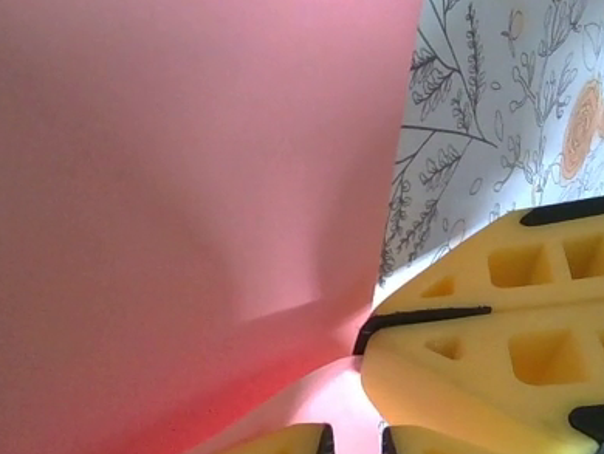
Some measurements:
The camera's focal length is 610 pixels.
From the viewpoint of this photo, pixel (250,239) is 4in away.
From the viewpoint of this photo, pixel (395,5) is 4in away.
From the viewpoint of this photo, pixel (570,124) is 8in away.
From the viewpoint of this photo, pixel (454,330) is 4in away.
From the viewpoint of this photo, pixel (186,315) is 3in away.
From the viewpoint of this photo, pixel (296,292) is 4in away.
